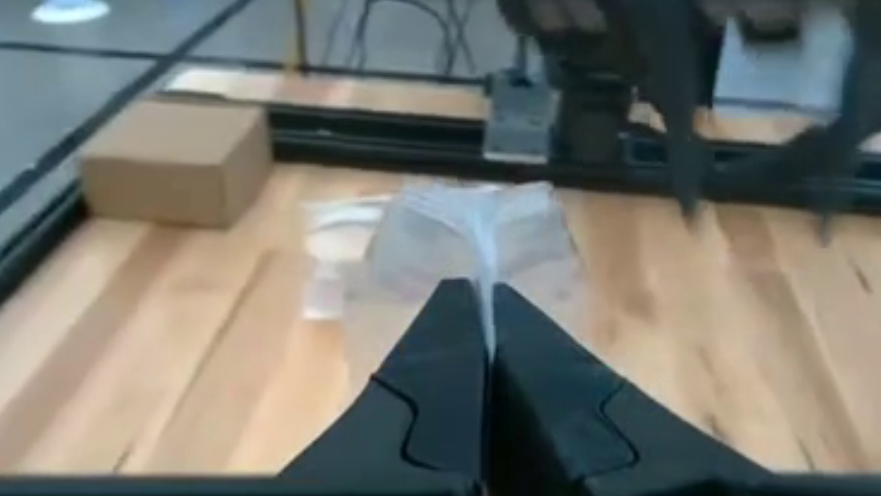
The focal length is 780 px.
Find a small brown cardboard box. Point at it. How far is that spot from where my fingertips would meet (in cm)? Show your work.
Where the fingertips would meet: at (478, 324), depth ≈ 11.0 cm
Small brown cardboard box: at (176, 157), depth ≈ 54.7 cm
Ahead = object depth - fingertip depth = 54.7 - 11.0 = 43.7 cm
Right of the fingertips ≈ -17.1 cm
Down from the fingertips ≈ -4.0 cm
Total distance = sqrt(ahead^2 + right^2 + down^2) = sqrt(43.7^2 + (-17.1)^2 + (-4.0)^2) = 47.1 cm
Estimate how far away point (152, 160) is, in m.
0.547
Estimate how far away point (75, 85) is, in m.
2.759
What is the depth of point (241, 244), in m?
0.544
